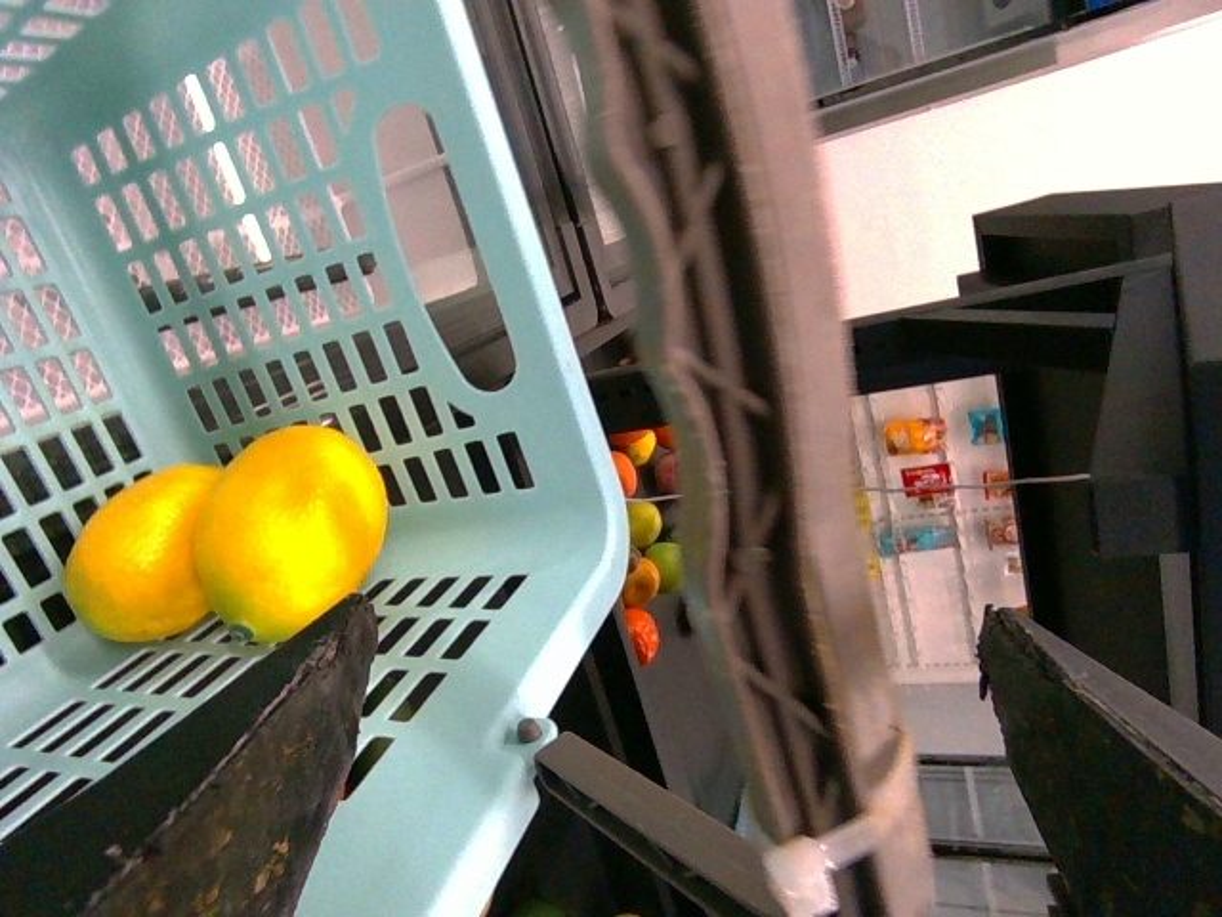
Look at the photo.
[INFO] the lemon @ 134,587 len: 62 millimeters
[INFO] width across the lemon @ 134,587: 42 millimeters
